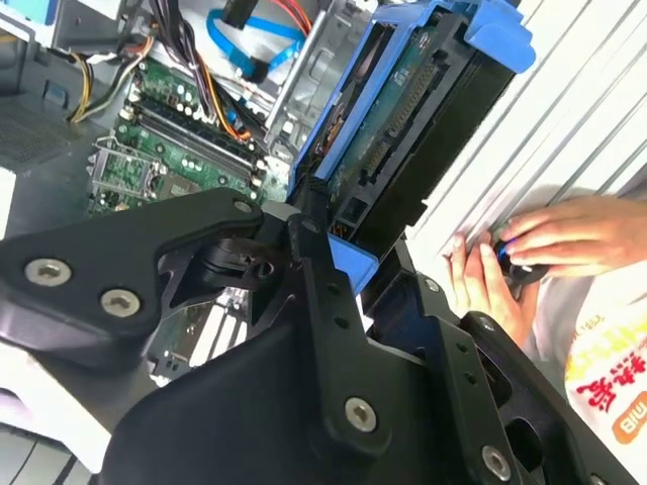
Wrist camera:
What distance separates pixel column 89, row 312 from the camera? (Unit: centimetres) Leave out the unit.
6.2
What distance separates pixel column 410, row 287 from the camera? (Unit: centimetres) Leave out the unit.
12.6
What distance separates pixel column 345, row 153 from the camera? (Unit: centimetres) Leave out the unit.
15.0
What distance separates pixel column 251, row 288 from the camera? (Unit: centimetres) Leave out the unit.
11.6
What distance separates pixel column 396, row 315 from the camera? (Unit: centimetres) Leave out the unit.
12.4
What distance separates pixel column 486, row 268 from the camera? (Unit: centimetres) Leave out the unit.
46.3
